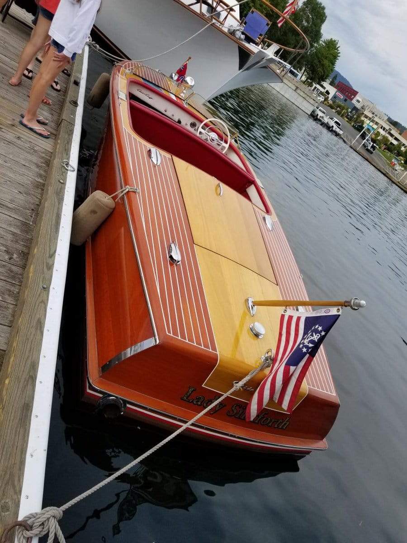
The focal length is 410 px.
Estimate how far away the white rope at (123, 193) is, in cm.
370.5
